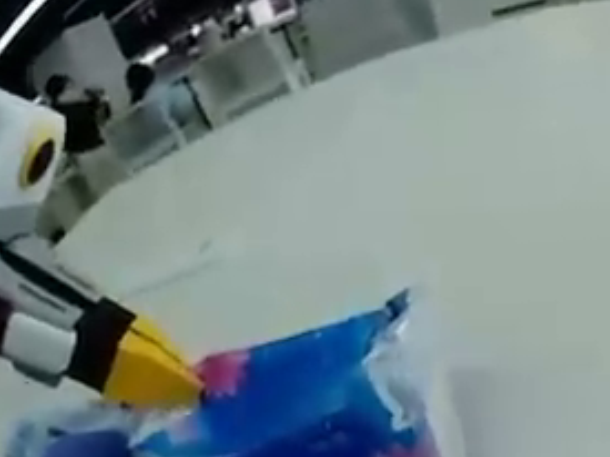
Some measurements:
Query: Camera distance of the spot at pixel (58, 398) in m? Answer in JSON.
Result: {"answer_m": 0.374}
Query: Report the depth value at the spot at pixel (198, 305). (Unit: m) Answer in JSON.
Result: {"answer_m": 0.359}
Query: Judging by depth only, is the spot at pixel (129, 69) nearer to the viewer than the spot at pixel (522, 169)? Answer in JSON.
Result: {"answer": false}
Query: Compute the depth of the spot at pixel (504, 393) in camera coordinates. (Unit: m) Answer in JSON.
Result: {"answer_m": 0.162}
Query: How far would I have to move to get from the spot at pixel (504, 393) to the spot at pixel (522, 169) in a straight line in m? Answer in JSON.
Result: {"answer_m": 0.180}
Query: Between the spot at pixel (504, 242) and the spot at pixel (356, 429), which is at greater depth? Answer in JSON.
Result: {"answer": "spot at pixel (504, 242)"}
